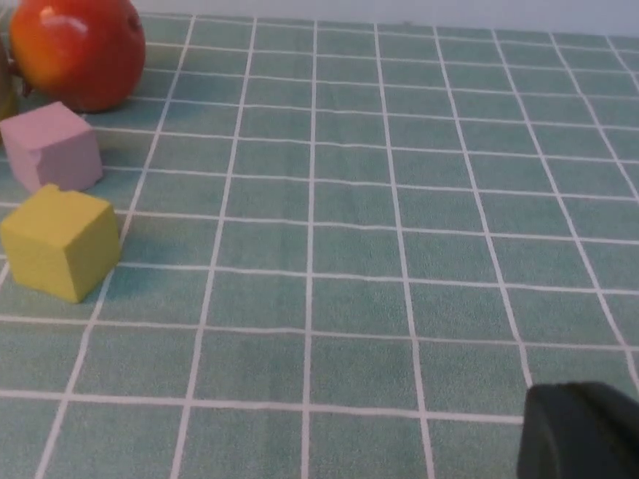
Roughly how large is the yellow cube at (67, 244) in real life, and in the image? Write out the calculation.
Actual span ≈ 5.4 cm
Opposite edges: (2, 221), (117, 262)
Span in the image = √((117 − 2)² + (262 − 221)²) = 122 px
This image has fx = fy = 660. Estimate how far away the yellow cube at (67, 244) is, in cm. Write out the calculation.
Depth = focal length × actual span / span in the image = 660 × 5.4 / 122 = 29.2 cm
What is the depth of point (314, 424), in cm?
26.7
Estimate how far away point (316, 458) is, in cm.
25.5
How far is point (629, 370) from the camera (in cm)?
29.5
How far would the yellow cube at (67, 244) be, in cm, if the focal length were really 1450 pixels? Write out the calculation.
Depth = focal length × actual span / span in the image = 1450 × 5.4 / 122 = 64.2 cm
